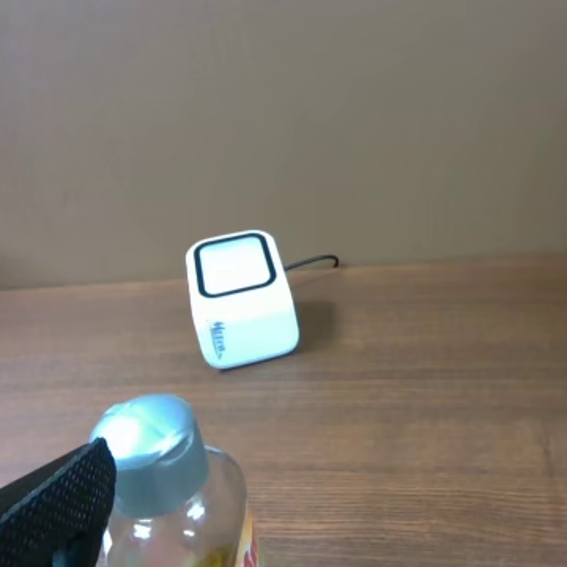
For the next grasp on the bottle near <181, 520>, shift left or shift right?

left

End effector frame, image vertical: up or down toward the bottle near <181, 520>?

down

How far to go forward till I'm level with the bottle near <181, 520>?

3.9 cm

